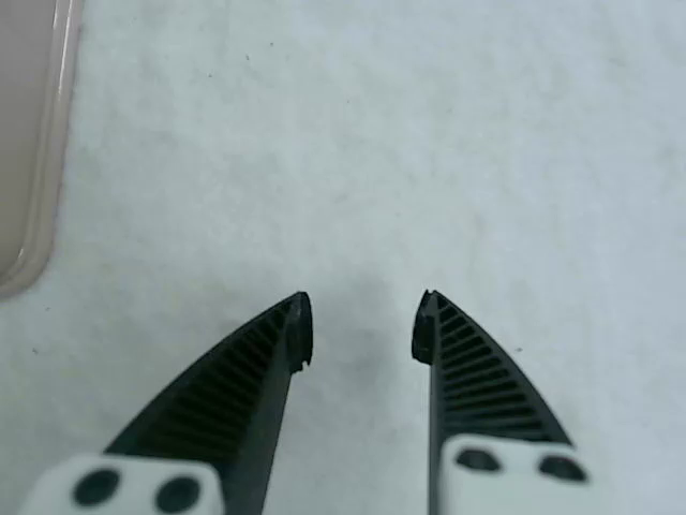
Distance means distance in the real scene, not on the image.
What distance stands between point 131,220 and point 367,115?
0.368 ft

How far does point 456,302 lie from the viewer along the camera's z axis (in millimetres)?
218

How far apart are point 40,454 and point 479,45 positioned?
0.852 feet

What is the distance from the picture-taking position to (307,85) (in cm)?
21.6

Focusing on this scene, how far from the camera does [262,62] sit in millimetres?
213

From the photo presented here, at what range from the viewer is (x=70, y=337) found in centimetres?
19.7

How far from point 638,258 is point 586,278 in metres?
0.03

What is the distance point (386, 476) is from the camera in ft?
0.68

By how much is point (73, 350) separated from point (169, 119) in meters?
0.10

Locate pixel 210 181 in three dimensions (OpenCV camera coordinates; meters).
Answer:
(-0.063, -0.033, 0.210)

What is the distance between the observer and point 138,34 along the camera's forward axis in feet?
0.68

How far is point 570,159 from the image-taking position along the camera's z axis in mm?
232

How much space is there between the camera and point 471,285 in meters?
0.22

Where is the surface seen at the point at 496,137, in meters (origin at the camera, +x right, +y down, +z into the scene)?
(0.067, -0.057, 0.229)

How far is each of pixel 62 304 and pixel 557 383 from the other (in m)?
0.22

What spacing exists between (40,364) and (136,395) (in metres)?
0.04

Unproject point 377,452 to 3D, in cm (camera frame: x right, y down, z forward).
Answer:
(1.0, 8.3, 20.7)

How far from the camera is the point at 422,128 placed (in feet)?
0.73
